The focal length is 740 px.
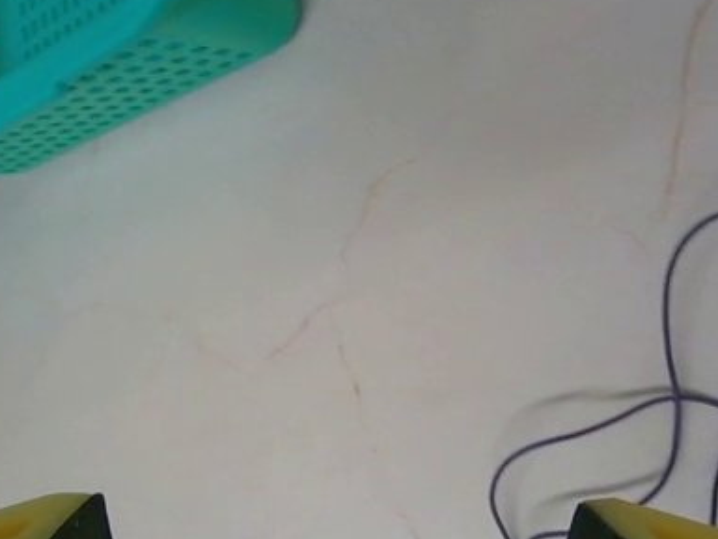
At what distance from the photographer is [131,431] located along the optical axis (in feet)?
1.104

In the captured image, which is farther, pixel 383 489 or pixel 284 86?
pixel 284 86

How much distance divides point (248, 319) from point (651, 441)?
0.523 feet

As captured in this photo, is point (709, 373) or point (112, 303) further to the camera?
point (112, 303)

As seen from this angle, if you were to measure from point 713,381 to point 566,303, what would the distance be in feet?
0.157

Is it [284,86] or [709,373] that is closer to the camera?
[709,373]

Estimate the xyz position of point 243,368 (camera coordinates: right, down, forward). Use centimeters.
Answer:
(-4.8, 4.1, 30.4)

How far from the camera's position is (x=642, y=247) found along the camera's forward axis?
227 mm

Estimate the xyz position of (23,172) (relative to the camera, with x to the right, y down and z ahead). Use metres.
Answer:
(-0.183, -0.053, 0.390)

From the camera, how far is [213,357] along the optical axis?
1.028 feet

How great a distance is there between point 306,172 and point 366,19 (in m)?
0.063

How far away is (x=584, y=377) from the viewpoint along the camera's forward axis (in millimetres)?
233

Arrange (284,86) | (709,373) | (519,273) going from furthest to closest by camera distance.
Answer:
(284,86) → (519,273) → (709,373)

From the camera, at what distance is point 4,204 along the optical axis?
1.305 ft

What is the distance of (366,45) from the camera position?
0.925ft

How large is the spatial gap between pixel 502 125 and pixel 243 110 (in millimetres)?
117

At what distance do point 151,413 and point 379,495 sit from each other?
12.0 centimetres

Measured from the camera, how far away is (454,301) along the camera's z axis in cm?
25.8

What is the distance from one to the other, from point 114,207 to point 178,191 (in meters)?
0.042

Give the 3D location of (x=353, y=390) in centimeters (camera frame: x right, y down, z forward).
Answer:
(-0.2, 4.6, 27.6)

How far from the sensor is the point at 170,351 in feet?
1.069

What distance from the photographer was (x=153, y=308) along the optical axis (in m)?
0.333

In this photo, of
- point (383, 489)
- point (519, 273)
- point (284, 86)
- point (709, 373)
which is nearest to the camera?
point (709, 373)
